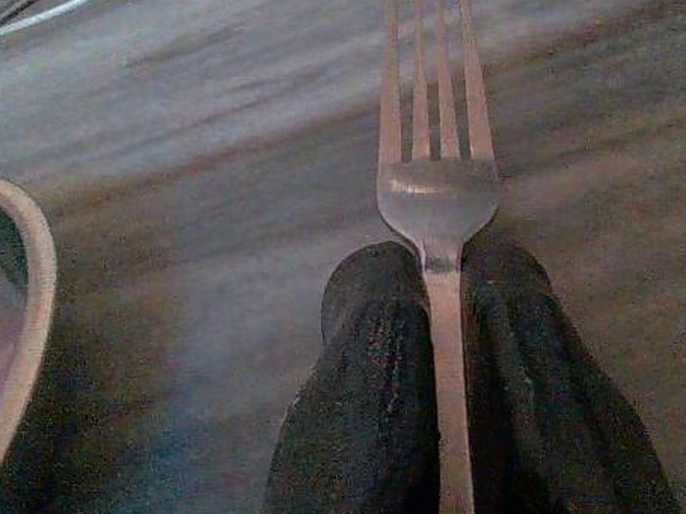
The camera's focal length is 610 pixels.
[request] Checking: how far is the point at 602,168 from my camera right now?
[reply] 0.124m
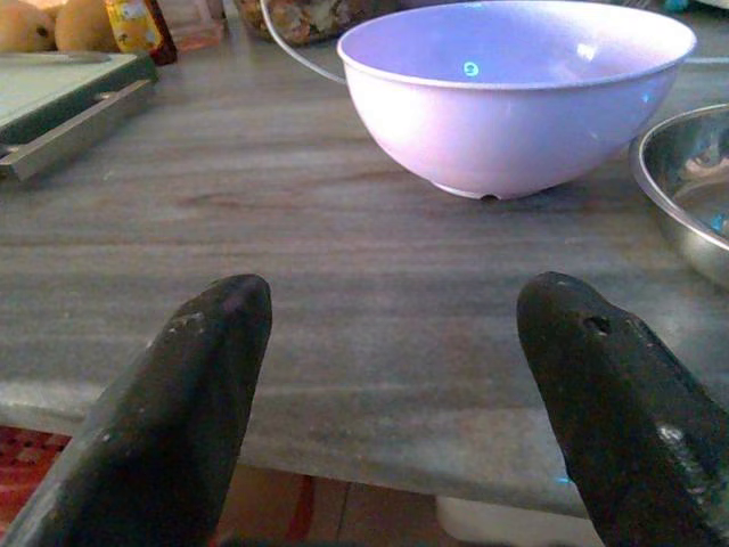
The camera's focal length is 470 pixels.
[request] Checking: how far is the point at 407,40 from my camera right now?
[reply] 0.247m
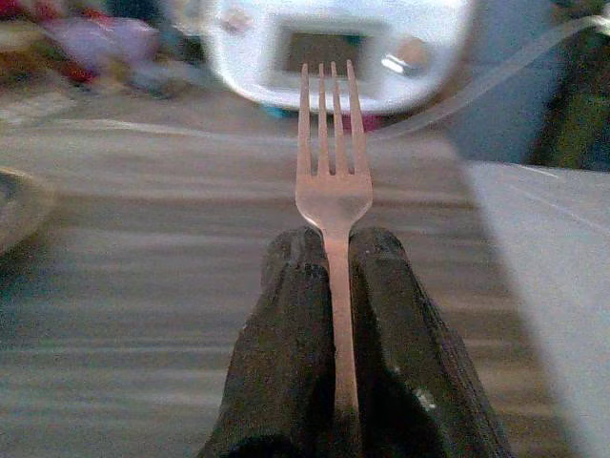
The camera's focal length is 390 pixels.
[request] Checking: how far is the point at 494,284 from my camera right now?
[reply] 0.236m
